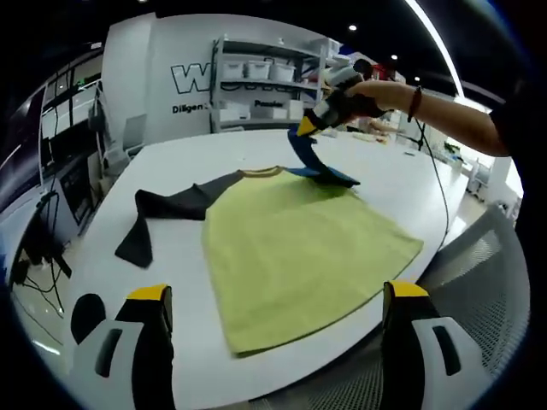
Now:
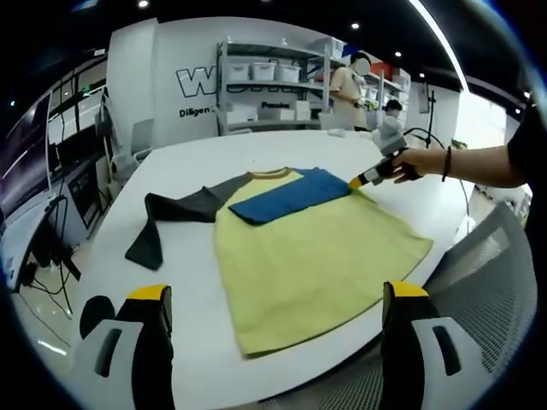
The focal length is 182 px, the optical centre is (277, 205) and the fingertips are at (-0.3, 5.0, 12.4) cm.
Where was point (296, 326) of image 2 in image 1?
[285, 325]
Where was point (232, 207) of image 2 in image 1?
[222, 205]
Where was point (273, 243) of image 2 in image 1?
[263, 242]
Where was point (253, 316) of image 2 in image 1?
[243, 315]
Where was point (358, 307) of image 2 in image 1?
[348, 306]
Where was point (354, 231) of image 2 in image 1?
[344, 230]
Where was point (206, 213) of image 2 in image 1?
[196, 210]
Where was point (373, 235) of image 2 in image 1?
[363, 235]
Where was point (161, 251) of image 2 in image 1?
[151, 249]
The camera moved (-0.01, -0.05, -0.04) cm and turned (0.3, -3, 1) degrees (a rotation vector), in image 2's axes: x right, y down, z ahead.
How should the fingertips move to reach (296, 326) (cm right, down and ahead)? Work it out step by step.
In image 1: (285, 325)
Lens distortion: too large to triangulate
Estimated depth: about 16.5 cm
Right of the camera: about 2.0 cm
Down from the camera: about 13.3 cm
From the fingertips = (right, down, depth) - fingertips = (2.0, 13.3, 16.5) - (-0.3, 5.0, 12.4) = (2.3, 8.3, 4.1) cm
Between the fingers? no
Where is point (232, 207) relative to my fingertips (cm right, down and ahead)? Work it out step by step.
In image 1: (222, 205)
Lens distortion: small
Corrected for the turn = (222, 205) rotated by (-0.3, 3, -1) degrees = (232, 207)
Parallax in x = 232 - 232 = 0 px, too small to triangulate
Estimated depth: about 35.1 cm
Right of the camera: about -9.0 cm
Down from the camera: about 0.6 cm
From the fingertips = (right, down, depth) - fingertips = (-9.0, 0.6, 35.1) - (-0.3, 5.0, 12.4) = (-8.7, -4.4, 22.7) cm
Between the fingers? no
